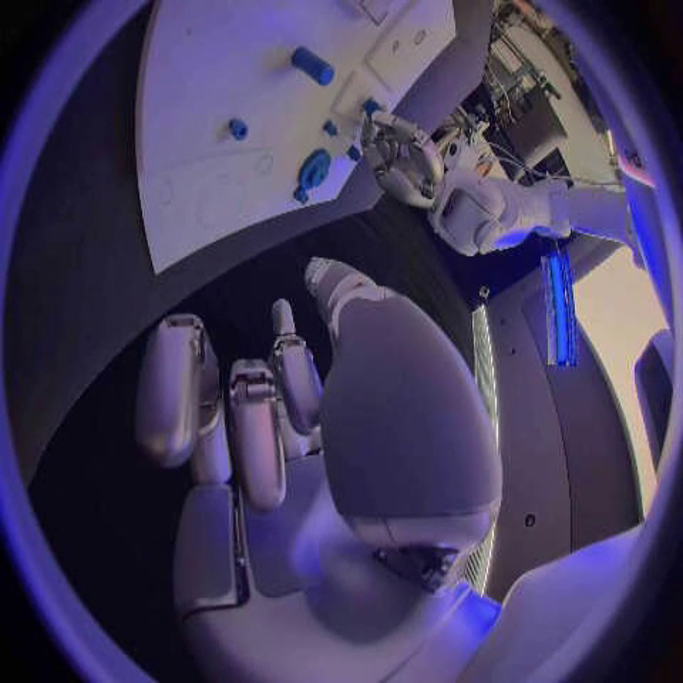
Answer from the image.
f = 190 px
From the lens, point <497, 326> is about 213 centimeters away.
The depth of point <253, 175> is 18 centimeters.
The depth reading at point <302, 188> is 27 centimeters.
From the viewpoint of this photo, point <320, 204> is 40 centimeters away.
